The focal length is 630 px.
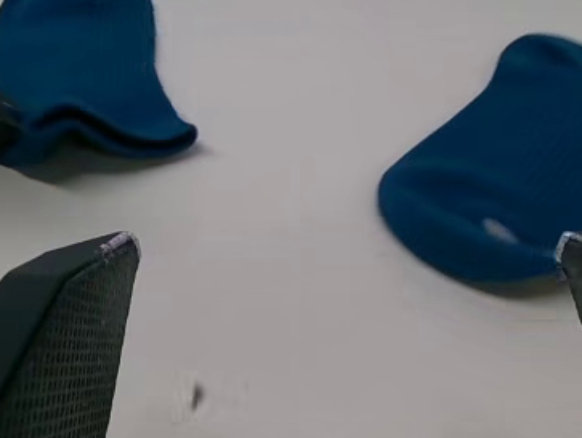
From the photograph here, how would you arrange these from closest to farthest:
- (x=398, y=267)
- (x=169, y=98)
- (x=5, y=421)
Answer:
(x=5, y=421) → (x=398, y=267) → (x=169, y=98)

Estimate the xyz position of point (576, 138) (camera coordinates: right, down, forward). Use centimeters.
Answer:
(12.0, -3.4, 25.9)

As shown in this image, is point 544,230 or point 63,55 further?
point 63,55

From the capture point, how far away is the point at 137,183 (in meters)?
0.232

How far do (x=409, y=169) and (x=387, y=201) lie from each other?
0.019 m

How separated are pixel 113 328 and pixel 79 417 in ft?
0.053

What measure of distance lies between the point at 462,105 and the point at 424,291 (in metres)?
0.121

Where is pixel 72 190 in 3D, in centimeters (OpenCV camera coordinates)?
(-7.9, -1.1, 22.8)

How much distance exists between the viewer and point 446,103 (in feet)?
0.945

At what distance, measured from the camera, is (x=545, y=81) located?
299mm

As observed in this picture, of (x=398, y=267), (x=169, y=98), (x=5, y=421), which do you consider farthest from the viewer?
(x=169, y=98)

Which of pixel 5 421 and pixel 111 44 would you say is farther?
pixel 111 44

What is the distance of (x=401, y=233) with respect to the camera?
0.709 ft

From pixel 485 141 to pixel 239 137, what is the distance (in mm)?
101

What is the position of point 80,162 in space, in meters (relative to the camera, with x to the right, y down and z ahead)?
(-0.080, -0.021, 0.239)

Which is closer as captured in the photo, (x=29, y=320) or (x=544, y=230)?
(x=29, y=320)

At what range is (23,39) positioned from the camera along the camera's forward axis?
0.294 meters

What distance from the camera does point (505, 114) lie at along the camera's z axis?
0.272 metres

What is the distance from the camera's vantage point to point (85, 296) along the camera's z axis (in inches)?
3.15

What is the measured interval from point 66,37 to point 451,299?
8.58 inches

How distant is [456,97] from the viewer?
11.54 inches

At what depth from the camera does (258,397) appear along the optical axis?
0.543 feet

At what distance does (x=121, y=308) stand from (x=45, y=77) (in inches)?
8.02
